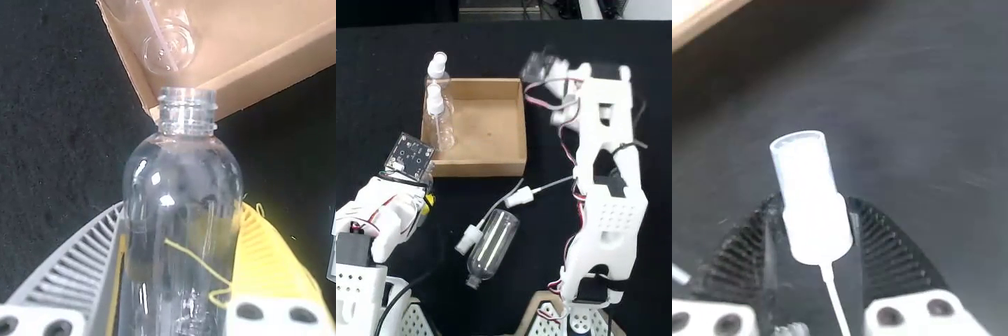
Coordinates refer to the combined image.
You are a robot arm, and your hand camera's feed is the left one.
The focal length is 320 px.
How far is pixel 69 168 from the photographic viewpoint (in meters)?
0.246

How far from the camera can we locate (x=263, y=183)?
0.677 feet

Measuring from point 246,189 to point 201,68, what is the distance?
0.095 meters

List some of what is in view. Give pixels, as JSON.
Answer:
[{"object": "clear uncapped bottle", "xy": [183, 181]}]

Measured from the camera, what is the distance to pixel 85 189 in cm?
23.9

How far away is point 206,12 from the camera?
0.241 metres

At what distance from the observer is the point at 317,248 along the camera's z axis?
19.0 centimetres

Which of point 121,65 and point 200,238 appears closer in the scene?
point 200,238

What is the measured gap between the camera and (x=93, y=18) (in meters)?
0.269

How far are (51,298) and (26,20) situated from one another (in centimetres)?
28.0

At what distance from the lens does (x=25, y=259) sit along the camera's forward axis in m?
0.240

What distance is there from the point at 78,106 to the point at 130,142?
2.20 inches

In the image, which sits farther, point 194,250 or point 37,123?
point 37,123

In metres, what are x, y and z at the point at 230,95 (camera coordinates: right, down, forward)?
(0.036, -0.042, 0.181)

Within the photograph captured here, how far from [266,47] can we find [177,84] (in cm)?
6.8

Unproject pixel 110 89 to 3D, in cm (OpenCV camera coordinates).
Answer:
(-4.6, -6.2, 25.2)

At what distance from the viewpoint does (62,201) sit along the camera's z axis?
0.794 feet
